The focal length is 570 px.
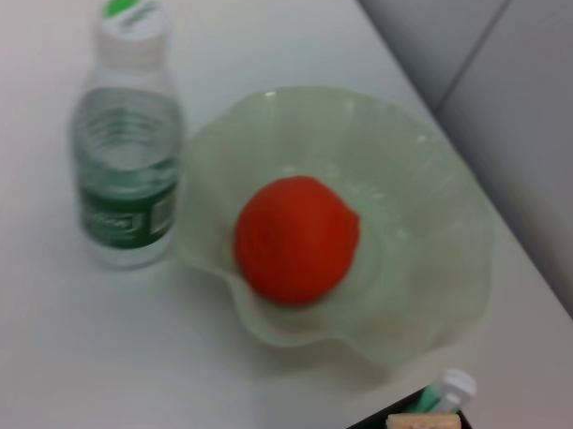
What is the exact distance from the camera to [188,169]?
381 millimetres

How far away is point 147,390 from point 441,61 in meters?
0.383

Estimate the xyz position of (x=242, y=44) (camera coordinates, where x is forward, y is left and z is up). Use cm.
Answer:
(52.9, 4.1, 15.8)

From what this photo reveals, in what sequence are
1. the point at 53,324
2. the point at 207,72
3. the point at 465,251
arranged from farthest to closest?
the point at 207,72 > the point at 465,251 > the point at 53,324

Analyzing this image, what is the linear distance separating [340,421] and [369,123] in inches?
8.48

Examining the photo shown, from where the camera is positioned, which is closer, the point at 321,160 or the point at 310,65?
the point at 321,160

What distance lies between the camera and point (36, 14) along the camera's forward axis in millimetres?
494

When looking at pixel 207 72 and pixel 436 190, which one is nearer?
pixel 436 190

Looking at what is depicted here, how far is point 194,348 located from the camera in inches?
14.00

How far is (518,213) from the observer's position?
48.3 cm

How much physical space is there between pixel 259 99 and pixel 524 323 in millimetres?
254

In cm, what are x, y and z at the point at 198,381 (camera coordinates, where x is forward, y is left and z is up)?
(34.5, 5.3, -10.1)

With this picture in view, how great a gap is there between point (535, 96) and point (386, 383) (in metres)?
0.251

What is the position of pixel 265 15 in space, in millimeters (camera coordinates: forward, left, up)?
(561, 20, 196)

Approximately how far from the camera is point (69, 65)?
469 millimetres

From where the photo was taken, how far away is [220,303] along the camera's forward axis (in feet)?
1.236

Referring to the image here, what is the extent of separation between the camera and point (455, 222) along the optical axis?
41.5cm

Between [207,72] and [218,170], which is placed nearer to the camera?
[218,170]

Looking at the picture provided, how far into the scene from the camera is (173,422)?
0.329m

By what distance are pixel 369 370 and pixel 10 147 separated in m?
0.296

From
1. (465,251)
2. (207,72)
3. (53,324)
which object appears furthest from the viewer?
(207,72)

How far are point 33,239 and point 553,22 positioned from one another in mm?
396

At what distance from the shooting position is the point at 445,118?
1.758 feet
